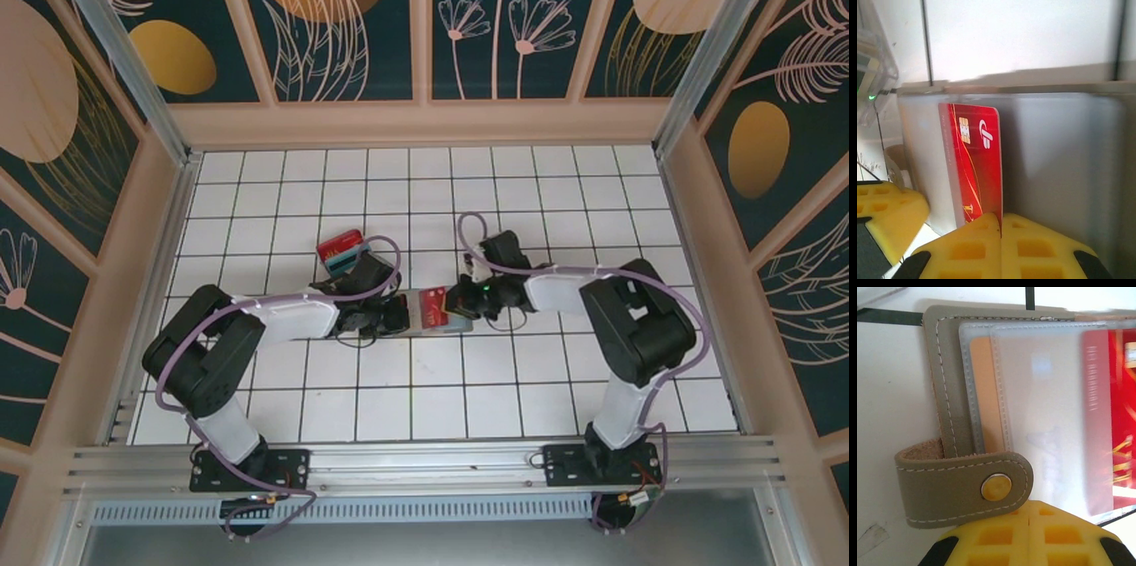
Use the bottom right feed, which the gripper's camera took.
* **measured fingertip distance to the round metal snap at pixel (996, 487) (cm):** 3
